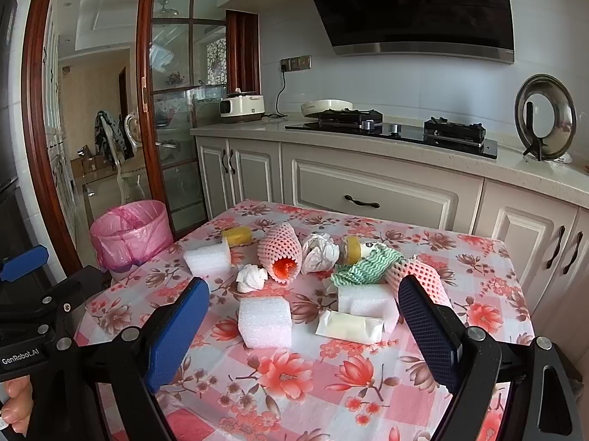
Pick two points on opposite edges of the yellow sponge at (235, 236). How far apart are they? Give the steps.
True span ≈ 6.0 cm
Edges: (225, 238), (251, 234)
Apparent span = √((251 − 225)² + (238 − 234)²) = 26 px
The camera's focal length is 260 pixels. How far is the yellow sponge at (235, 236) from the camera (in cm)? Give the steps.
Distance = focal length × true span / apparent span = 260 × 6.0 / 26 = 60.0 cm
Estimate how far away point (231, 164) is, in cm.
127.8
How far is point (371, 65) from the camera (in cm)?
118.2
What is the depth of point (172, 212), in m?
1.652
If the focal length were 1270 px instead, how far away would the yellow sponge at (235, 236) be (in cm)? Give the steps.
Distance = focal length × true span / apparent span = 1270 × 6.0 / 26 = 293.1 cm
